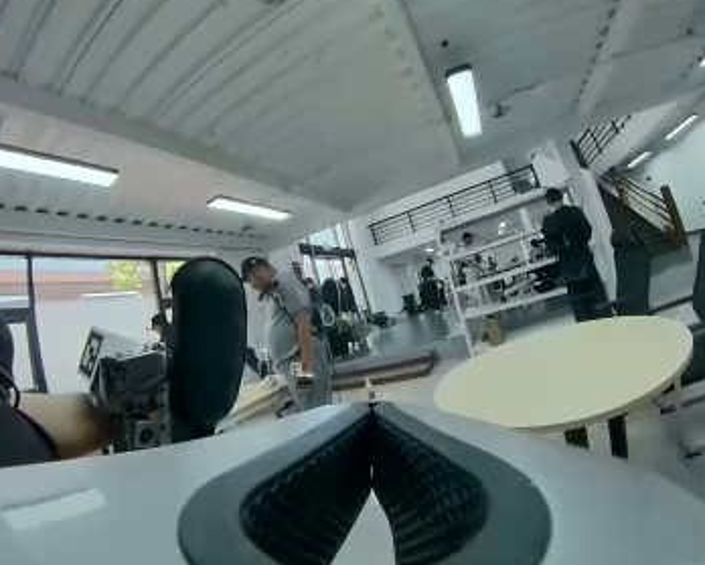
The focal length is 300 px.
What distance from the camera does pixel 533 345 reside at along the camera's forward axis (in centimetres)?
139.8

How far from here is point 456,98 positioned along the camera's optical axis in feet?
6.957

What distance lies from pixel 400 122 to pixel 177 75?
2269 mm

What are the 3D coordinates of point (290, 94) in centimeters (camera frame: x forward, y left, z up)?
(218.3, 51.7, 151.0)

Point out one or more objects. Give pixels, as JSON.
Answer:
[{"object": "table", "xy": [562, 369]}]

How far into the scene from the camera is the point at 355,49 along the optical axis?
1.856 meters

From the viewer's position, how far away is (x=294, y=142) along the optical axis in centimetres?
296.4

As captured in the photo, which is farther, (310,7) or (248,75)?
(248,75)

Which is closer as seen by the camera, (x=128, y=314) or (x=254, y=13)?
(x=254, y=13)

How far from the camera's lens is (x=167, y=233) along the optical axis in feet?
13.327

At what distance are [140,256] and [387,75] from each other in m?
3.905

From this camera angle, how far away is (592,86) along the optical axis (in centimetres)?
264.9

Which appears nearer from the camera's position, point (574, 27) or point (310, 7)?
point (310, 7)

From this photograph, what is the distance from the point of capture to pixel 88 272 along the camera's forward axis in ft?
10.614

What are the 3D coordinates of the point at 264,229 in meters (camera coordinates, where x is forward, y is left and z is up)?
(5.569, 1.658, 0.970)

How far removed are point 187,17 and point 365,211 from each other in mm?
3947

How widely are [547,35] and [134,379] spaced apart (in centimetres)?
341.4

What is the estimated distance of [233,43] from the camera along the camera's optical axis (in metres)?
1.535
